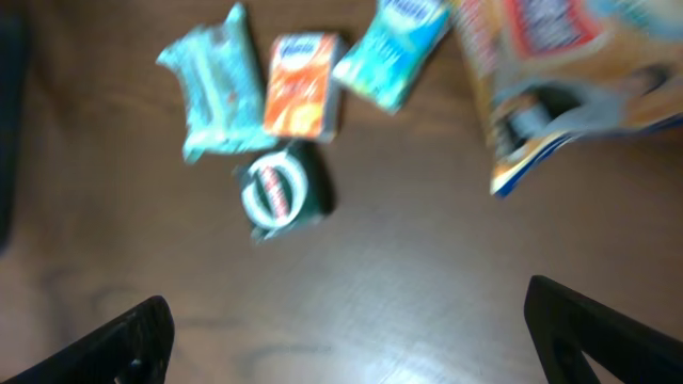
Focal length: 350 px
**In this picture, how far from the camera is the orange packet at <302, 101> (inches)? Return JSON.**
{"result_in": 9.8}

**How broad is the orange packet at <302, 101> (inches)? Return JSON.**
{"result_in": 2.2}

